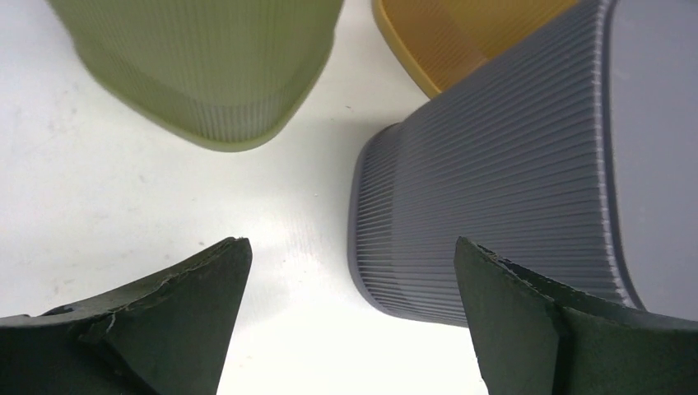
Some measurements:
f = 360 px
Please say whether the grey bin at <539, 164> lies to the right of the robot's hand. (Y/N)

Y.

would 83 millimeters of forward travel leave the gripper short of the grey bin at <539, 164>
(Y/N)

N.

